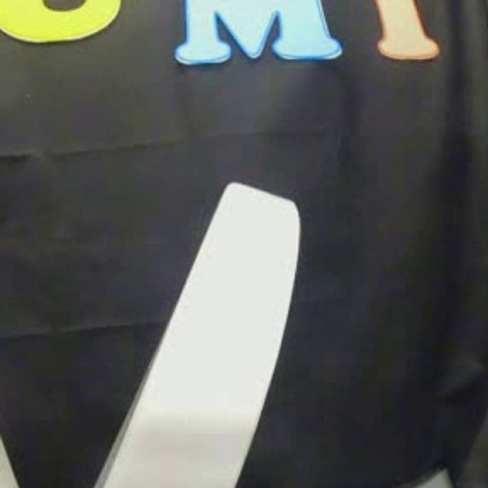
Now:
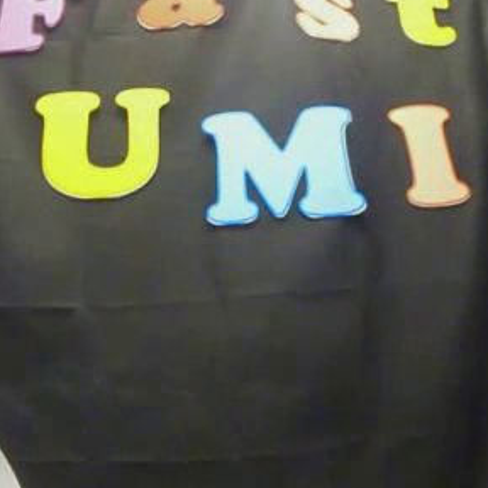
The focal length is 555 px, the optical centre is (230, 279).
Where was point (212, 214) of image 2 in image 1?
[181, 53]
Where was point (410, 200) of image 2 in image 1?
[382, 52]
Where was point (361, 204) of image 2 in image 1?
[336, 49]
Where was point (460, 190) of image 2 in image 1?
[429, 47]
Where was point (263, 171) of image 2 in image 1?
[234, 14]
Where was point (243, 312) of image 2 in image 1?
[216, 157]
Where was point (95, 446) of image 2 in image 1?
[61, 311]
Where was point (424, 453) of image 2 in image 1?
[404, 308]
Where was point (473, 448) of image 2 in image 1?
[449, 304]
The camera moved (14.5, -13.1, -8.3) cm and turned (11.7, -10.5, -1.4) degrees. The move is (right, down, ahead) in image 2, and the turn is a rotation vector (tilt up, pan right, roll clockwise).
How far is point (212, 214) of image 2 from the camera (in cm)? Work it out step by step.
Match in image 1: (181, 53)
Lens distortion: too large to triangulate
Estimated depth ≈ 120.1 cm
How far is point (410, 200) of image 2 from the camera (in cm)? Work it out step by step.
Match in image 1: (382, 52)
Lens distortion: too large to triangulate
Estimated depth ≈ 122.3 cm
